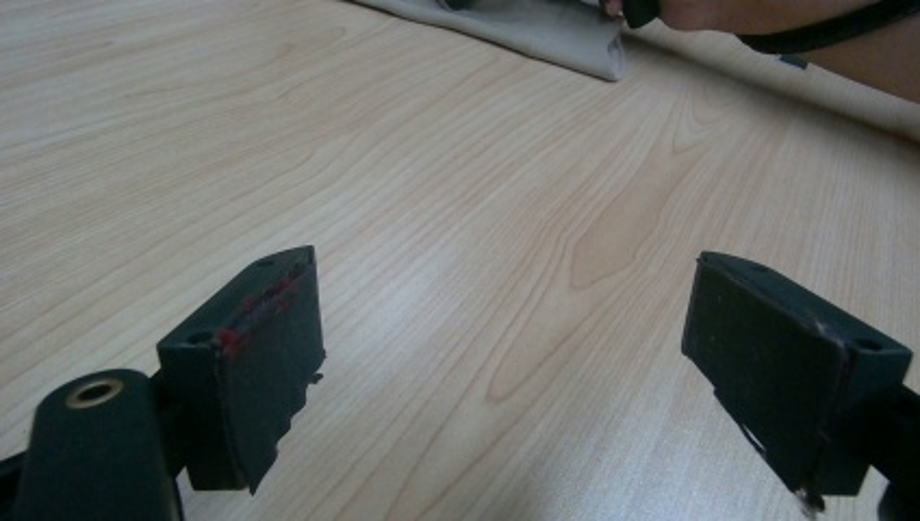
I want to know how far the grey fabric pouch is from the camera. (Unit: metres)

0.330 metres

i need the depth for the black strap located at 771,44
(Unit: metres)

0.311 metres

